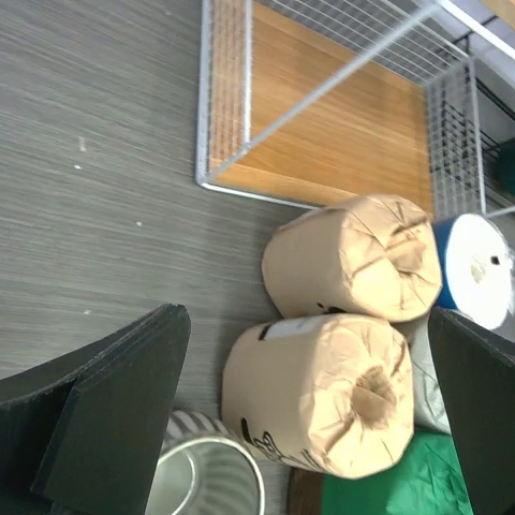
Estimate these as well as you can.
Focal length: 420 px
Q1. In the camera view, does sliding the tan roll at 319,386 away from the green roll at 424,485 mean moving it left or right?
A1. left

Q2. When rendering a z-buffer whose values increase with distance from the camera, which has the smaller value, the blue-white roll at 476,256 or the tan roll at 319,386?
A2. the tan roll

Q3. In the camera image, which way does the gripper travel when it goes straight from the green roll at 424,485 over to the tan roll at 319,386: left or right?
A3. left

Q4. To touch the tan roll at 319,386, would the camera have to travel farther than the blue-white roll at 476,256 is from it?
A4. no

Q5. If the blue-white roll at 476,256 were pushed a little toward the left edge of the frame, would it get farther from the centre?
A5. no

